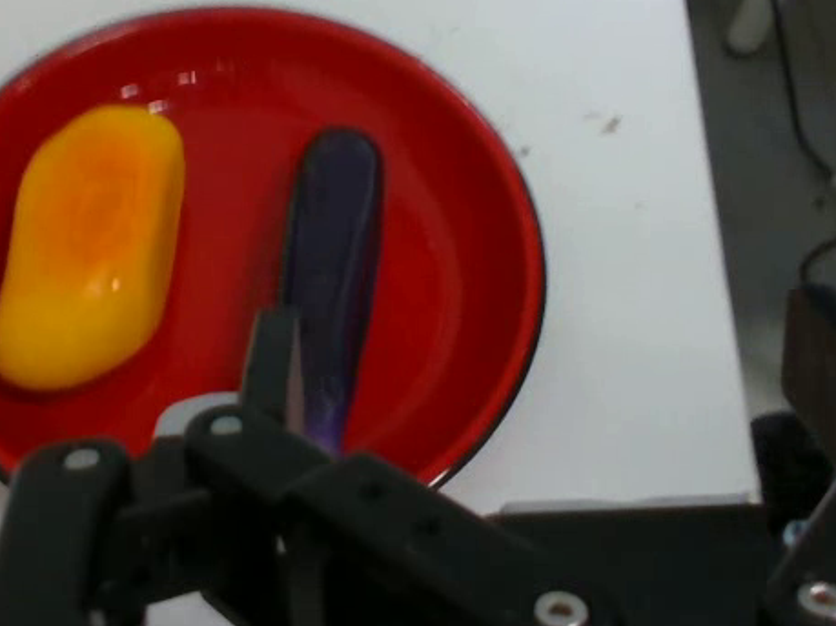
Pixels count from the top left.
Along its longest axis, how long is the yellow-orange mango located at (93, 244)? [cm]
11.7
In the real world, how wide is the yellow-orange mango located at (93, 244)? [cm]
6.0
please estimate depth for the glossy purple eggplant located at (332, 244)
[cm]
41.8
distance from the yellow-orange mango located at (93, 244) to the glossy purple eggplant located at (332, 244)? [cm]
8.8
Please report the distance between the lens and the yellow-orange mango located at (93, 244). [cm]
40.4
